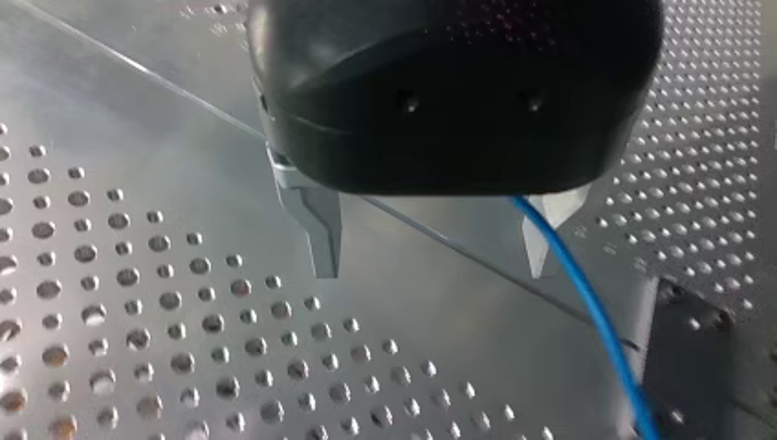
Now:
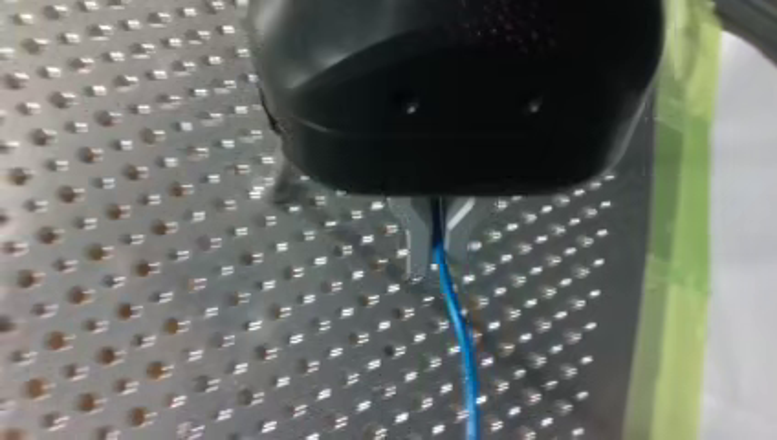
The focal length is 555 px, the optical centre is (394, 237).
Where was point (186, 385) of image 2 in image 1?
out of view
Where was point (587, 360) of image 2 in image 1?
out of view
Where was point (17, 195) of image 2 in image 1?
out of view
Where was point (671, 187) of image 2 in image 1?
out of view
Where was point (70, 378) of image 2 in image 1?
out of view
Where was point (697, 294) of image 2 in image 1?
out of view
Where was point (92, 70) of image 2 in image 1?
out of view
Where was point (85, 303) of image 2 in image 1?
out of view
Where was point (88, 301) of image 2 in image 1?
out of view
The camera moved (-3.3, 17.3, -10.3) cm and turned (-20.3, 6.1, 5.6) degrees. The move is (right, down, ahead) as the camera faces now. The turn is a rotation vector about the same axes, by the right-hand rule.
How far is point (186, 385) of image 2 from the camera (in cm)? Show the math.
Match in image 1: out of view, so can't triangulate
Depth by eye ≈ 24.0 cm
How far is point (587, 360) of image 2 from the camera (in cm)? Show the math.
Match in image 1: out of view, so can't triangulate
Depth by eye ≈ 31.6 cm
